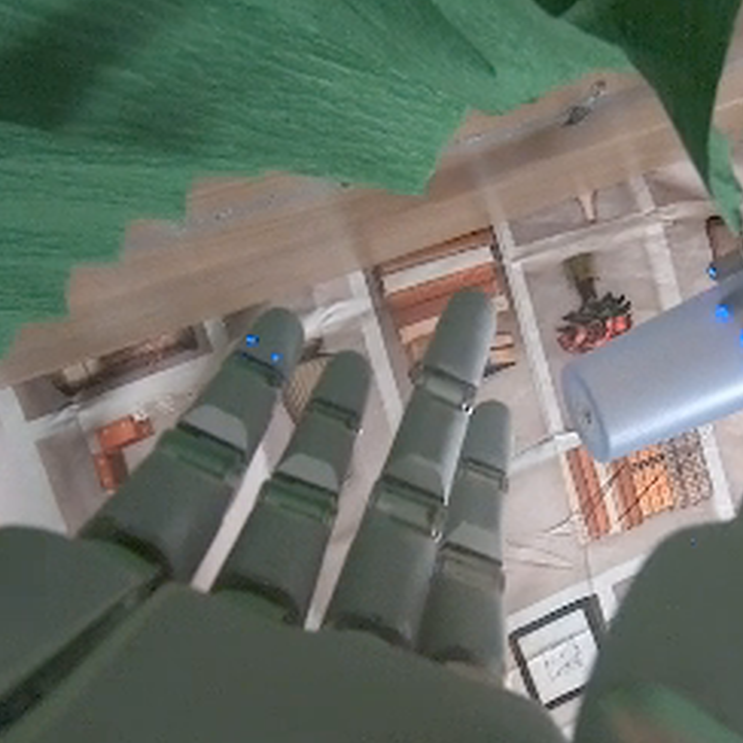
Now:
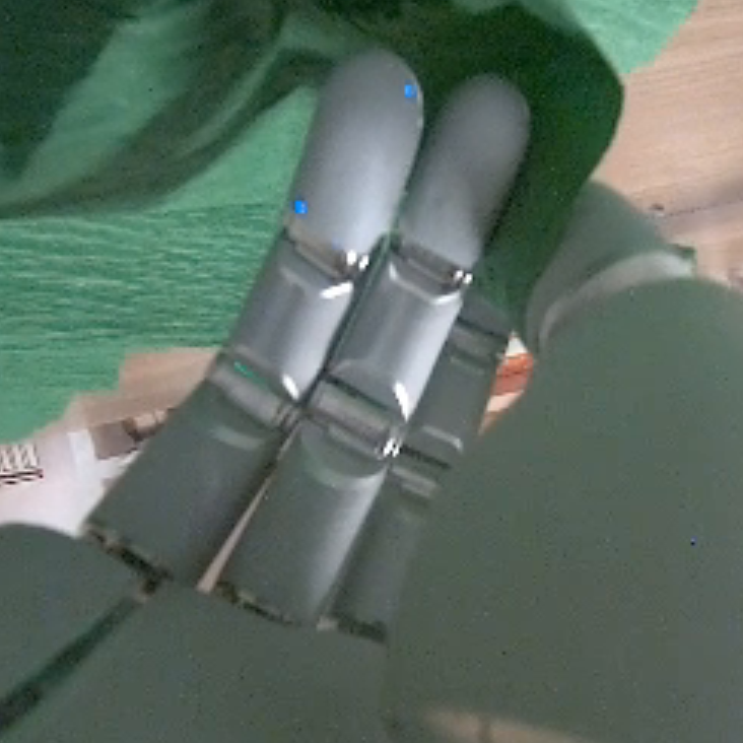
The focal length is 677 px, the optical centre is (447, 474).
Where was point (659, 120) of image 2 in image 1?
out of view
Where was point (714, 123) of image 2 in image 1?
out of view
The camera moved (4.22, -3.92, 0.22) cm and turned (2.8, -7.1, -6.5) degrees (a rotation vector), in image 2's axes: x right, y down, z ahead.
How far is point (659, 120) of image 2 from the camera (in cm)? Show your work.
In image 1: out of view, so can't triangulate
Estimated depth: about 28.4 cm
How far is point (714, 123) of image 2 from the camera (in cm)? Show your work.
In image 1: out of view, so can't triangulate
Estimated depth: about 30.6 cm
